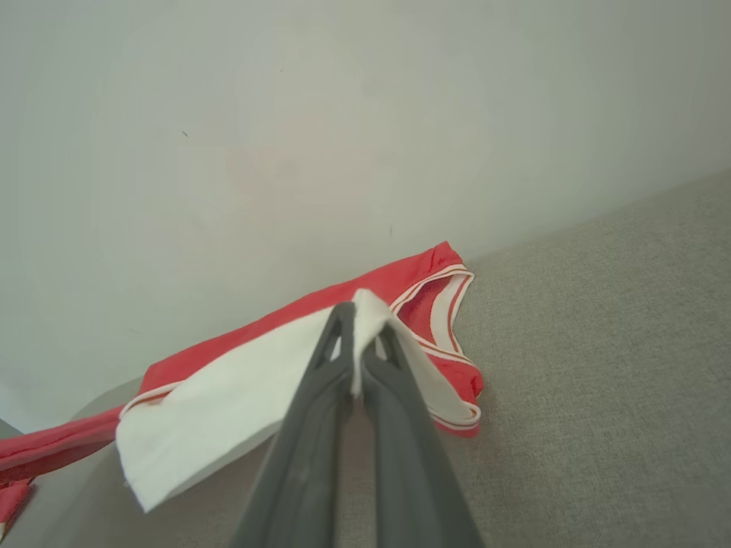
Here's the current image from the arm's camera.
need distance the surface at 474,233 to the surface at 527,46 21.6 centimeters.
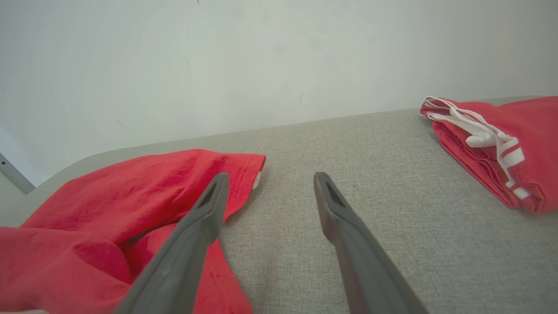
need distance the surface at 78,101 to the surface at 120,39 27.6 centimeters.
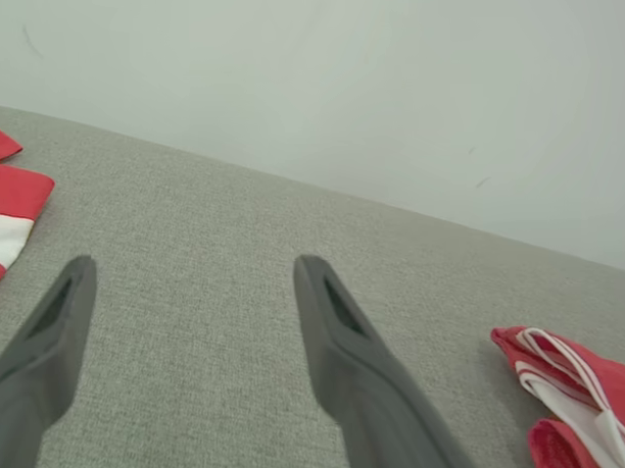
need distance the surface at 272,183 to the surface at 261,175 1.3 centimeters.
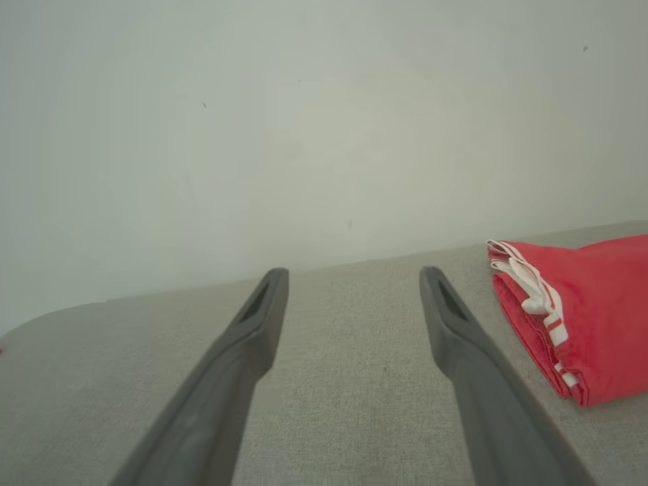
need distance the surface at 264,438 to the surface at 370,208 39.0 centimeters.
